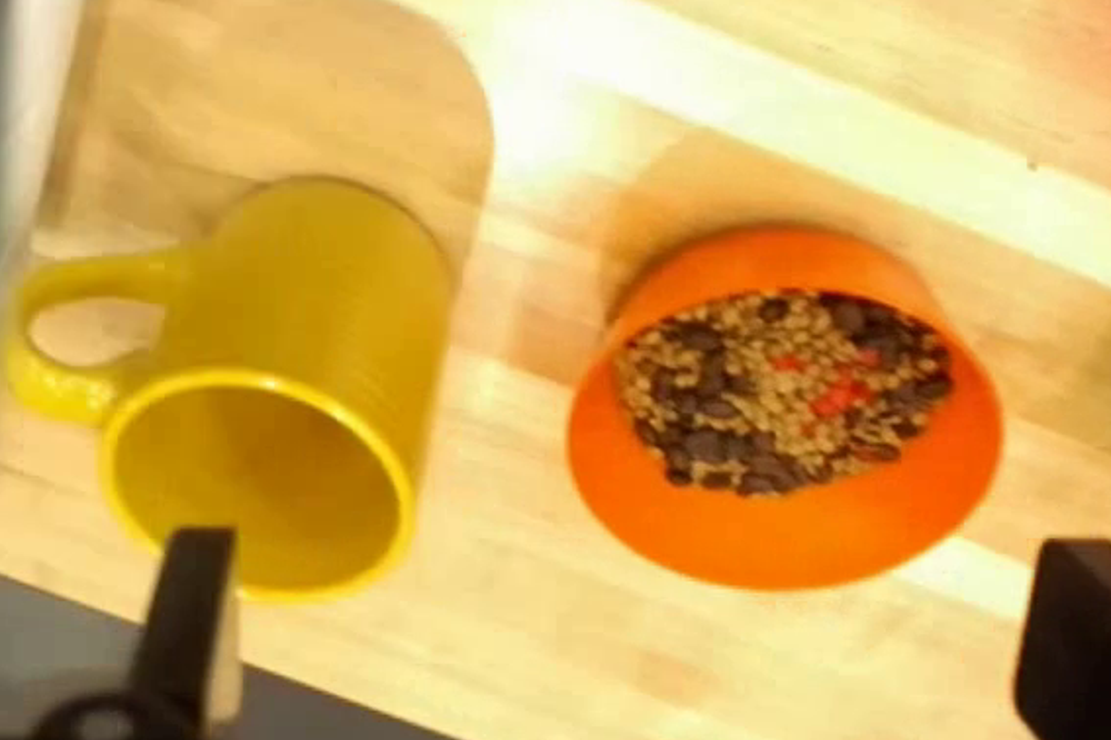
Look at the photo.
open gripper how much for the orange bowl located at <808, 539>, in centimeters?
12.0
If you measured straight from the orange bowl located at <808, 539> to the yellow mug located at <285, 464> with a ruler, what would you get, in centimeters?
16.8
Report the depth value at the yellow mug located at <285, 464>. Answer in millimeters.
426
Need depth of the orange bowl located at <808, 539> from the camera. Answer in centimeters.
45.4
